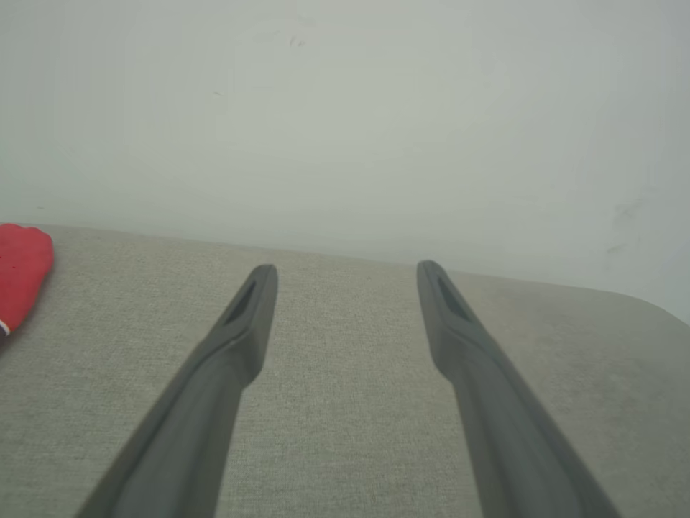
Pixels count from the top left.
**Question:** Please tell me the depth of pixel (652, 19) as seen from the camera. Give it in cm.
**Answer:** It's about 53.9 centimetres away.

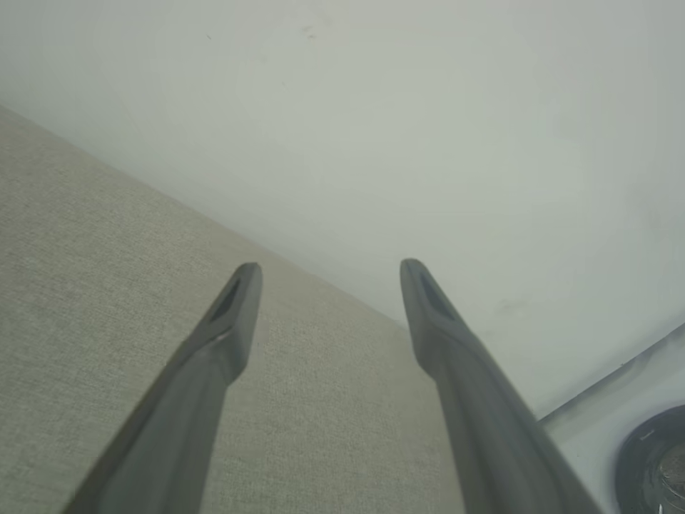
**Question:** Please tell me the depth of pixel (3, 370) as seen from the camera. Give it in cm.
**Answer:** It's about 18.1 centimetres away.

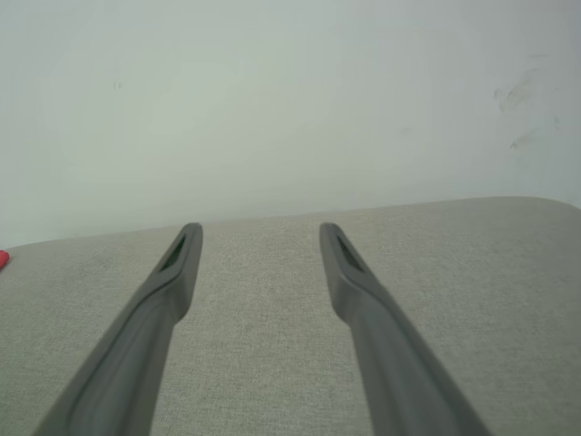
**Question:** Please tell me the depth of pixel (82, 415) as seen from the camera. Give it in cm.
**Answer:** It's about 4.8 centimetres away.

